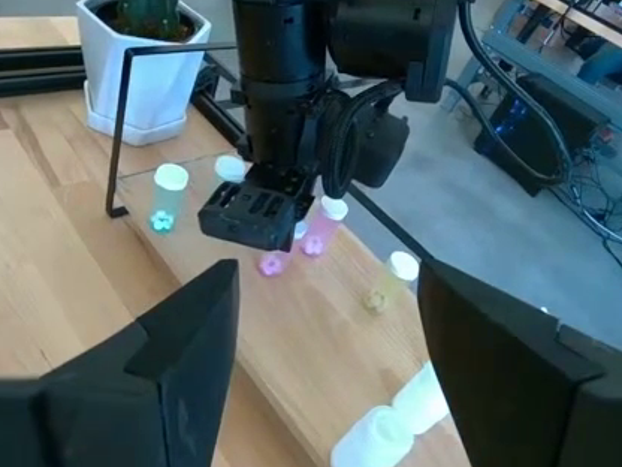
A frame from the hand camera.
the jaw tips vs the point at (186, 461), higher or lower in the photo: Higher.
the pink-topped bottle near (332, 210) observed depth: 441 mm.
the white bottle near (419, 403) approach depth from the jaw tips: 183 mm.
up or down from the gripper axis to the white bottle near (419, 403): Down.
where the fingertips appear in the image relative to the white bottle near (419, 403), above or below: Above.
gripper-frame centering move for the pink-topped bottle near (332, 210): 40 mm to the right and 104 mm down.
